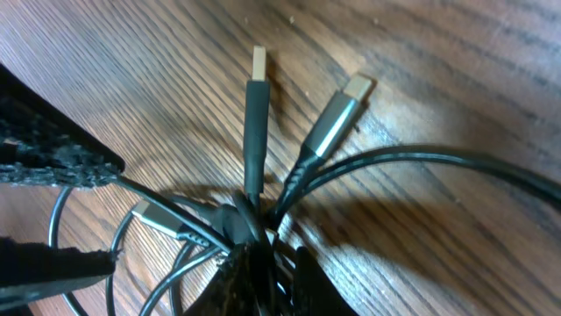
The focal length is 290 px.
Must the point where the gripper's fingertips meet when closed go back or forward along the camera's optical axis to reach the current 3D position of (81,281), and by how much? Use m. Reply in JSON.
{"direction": "back", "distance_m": 0.029}

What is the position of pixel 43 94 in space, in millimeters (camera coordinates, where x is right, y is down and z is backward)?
(-165, -44, -199)

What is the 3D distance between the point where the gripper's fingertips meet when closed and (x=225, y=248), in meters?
0.022

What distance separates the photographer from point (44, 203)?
0.753 ft

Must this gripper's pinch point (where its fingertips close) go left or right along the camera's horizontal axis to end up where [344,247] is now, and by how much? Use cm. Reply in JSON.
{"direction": "right", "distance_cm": 2.4}

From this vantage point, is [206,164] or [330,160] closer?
[330,160]

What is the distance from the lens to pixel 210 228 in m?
0.109

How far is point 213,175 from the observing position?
130 millimetres

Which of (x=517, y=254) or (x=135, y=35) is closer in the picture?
(x=517, y=254)

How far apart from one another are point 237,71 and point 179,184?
65 millimetres

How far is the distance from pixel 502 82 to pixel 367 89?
0.035 meters

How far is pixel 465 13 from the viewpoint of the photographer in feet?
0.246

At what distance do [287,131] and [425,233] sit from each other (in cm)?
5.8

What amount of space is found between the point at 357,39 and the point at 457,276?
0.262 ft

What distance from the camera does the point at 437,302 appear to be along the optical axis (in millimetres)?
91

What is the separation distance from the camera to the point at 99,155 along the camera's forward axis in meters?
0.080

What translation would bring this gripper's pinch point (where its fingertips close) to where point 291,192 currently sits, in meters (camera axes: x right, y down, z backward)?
(0.005, -0.022, -0.006)

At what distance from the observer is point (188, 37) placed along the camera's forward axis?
0.123 meters

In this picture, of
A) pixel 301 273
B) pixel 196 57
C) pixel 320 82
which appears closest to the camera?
pixel 301 273

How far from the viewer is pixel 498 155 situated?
0.077 m

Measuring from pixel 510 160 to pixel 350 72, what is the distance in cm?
5.1

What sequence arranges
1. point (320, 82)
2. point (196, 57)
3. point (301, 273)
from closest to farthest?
point (301, 273) < point (320, 82) < point (196, 57)

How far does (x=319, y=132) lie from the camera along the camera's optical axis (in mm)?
94

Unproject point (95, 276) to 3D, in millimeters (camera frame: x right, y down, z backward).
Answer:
(-43, 28, -66)

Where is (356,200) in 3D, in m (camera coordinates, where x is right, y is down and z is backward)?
(0.027, 0.015, -0.099)
